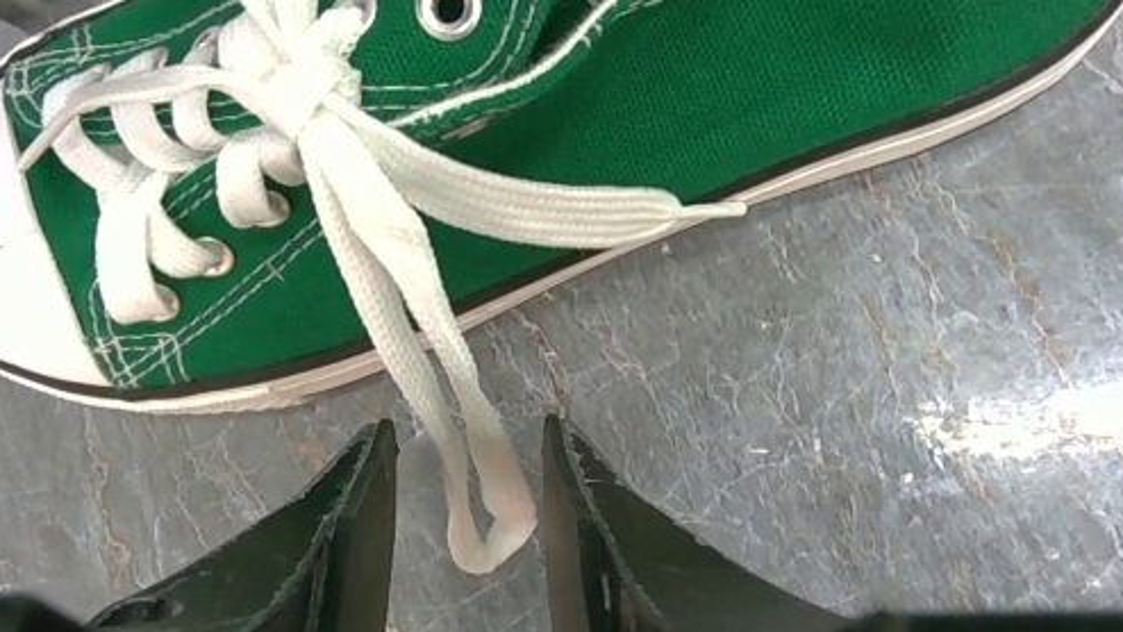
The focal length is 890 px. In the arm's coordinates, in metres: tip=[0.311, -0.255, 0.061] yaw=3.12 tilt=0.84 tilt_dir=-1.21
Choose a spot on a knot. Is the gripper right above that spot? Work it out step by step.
Knot: pixel (296, 64)
Spot straight below the gripper: (471, 440)
Gap right in the image ~ -0.015 m
Gap up in the image ~ 0.059 m
Image right, in the arm's axes = (cos(yaw), sin(yaw)) = (cos(3.12), sin(3.12)) = (-1.000, 0.022)
Image up, in the arm's axes = (-sin(yaw), cos(yaw)) = (-0.022, -1.000)
Move = gap right * image right + gap up * image up = -0.015 * (-1.000, 0.022) + 0.059 * (-0.022, -1.000) = (0.014, -0.059) m
Goal = tip + move = (0.311, -0.255) + (0.014, -0.059) = (0.325, -0.314) m
Distance to move = sqrt(0.014**2 + (-0.059)**2) = 0.061 m
Lined up (within 0.02 m)? 0.061 >= 0.02, so no
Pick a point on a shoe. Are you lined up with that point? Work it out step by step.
Shoe: pixel (762, 35)
Spot straight below the gripper: (471, 440)
Gap right in the image ~ 0.045 m
Gap up in the image ~ 0.065 m
Image right, in the arm's axes = (cos(yaw), sin(yaw)) = (cos(3.12), sin(3.12)) = (-1.000, 0.022)
Image up, in the arm's axes = (-sin(yaw), cos(yaw)) = (-0.022, -1.000)
Move = gap right * image right + gap up * image up = 0.045 * (-1.000, 0.022) + 0.065 * (-0.022, -1.000) = (-0.046, -0.064) m
Goal = tip + move = (0.311, -0.255) + (-0.046, -0.064) = (0.265, -0.319) m
Distance to move = sqrt((-0.046)**2 + (-0.064)**2) = 0.079 m
Lined up (within 0.02 m)? 0.079 >= 0.02, so no
